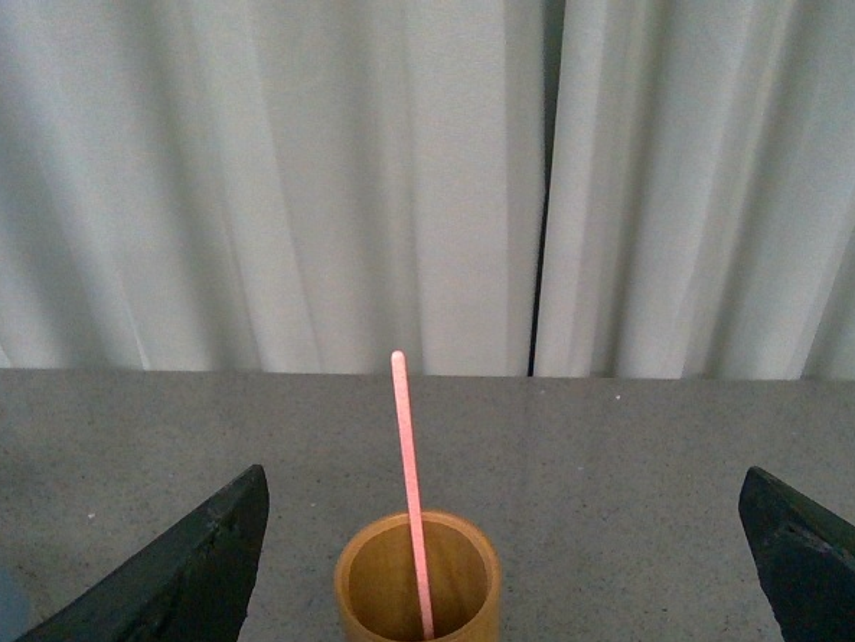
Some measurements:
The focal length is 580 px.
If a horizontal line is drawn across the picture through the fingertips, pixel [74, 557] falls below it.
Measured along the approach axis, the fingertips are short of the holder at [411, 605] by 5 inches.
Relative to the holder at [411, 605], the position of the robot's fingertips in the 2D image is higher.
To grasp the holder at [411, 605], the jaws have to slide left.
